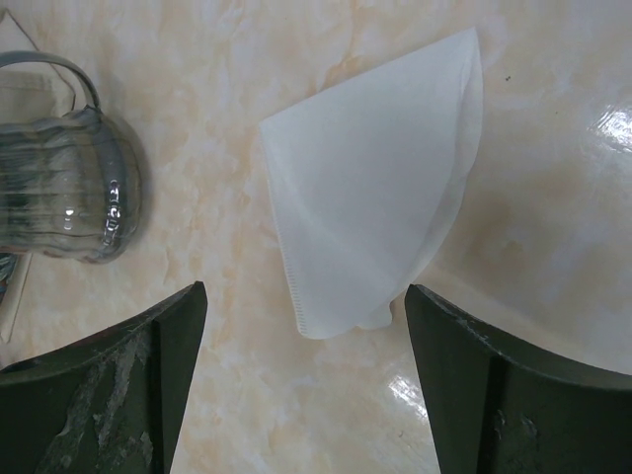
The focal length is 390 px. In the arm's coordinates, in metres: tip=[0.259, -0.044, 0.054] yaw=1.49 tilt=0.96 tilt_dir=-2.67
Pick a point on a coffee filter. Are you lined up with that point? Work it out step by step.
Coffee filter: pixel (381, 189)
Where the gripper would land, going straight down: (360, 276)
Offset right in the image ≈ 0.011 m
Offset up in the image ≈ 0.041 m
Image right, in the arm's axes = (cos(yaw), sin(yaw)) = (cos(1.49), sin(1.49)) = (0.081, 0.997)
Image up, in the arm's axes = (-sin(yaw), cos(yaw)) = (-0.997, 0.081)
Move = offset right * image right + offset up * image up = 0.011 * (0.081, 0.997) + 0.041 * (-0.997, 0.081) = (-0.040, 0.014) m
Target = tip + move = (0.259, -0.044) + (-0.040, 0.014) = (0.219, -0.030) m
Length of the move = sqrt((-0.040)^2 + 0.014^2) = 0.042 m
Lined up (within 0.02 m)? 0.042 >= 0.02, so no
